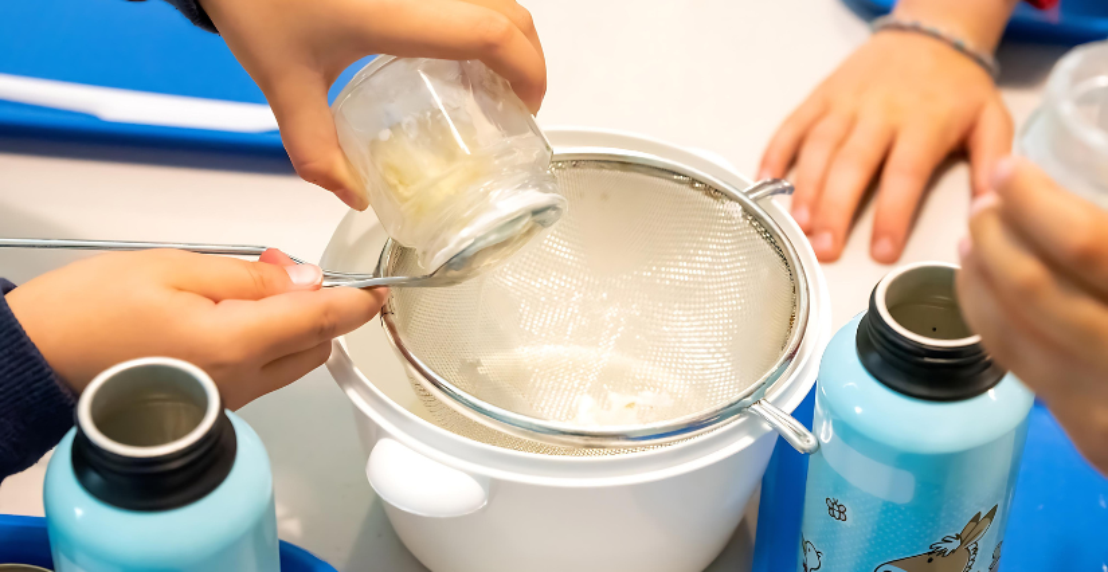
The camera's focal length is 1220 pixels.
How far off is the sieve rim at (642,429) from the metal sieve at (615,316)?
15.3 cm

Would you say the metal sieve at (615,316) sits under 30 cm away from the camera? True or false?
false

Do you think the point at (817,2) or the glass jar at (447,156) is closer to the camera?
the glass jar at (447,156)

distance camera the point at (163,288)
40.2 cm

